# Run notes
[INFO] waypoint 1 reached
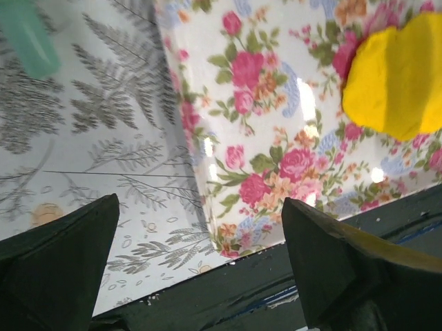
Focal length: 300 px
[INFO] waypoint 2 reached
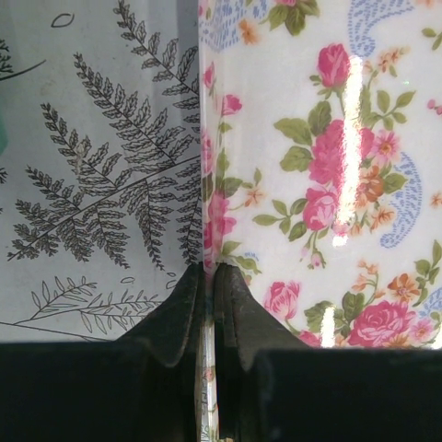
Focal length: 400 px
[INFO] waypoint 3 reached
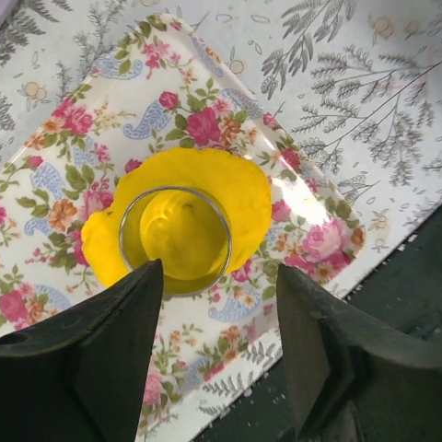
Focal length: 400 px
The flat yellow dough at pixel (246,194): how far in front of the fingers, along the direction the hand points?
Around 10.7 centimeters.
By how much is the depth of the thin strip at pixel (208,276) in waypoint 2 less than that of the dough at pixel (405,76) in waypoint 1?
10.1 centimeters.
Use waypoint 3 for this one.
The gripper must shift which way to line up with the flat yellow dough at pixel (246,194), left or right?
Right.
